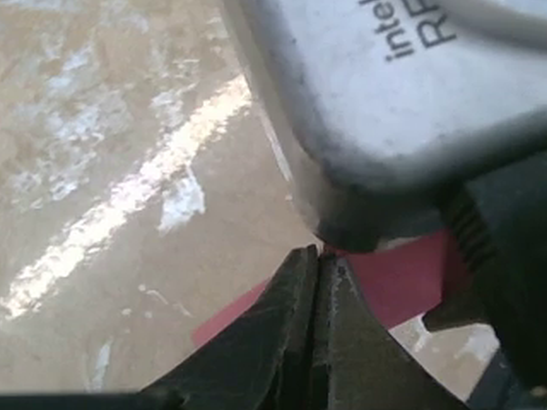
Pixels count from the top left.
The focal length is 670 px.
how far is the spot at pixel (221,33) from the spot at pixel (474,402) in real life
(in inches) Format: JSON
=> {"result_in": 7.5}
how far the spot at pixel (58,255) from the spot at pixel (488,392)
(in inches) Format: JSON
=> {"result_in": 7.1}
The spot at pixel (111,241) is how far from the camera (inches)? Format: JSON
=> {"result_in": 10.1}
what is distance between the spot at pixel (168,113) and the spot at pixel (182,87)
(in inches) Format: JSON
=> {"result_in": 0.5}
